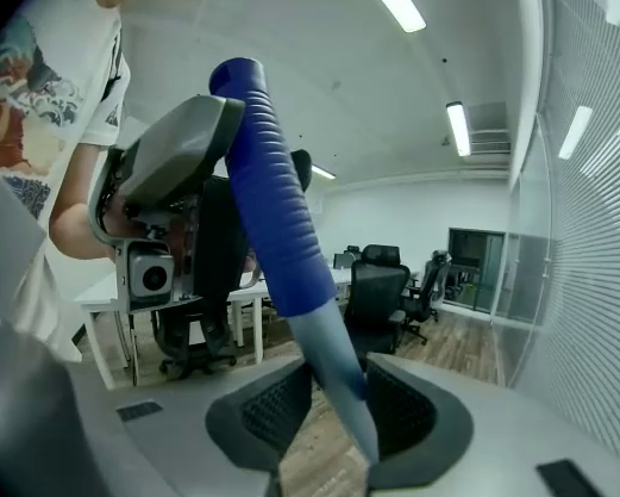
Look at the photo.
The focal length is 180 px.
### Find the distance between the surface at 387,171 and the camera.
Around 446.8 centimeters.

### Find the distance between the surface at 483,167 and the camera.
Around 259.2 centimeters.

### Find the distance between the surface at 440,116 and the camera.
Around 239.3 centimeters.

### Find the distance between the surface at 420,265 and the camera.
Around 381.6 centimeters.

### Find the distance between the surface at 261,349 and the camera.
Around 145.9 centimeters.

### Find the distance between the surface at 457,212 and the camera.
Around 322.4 centimeters.

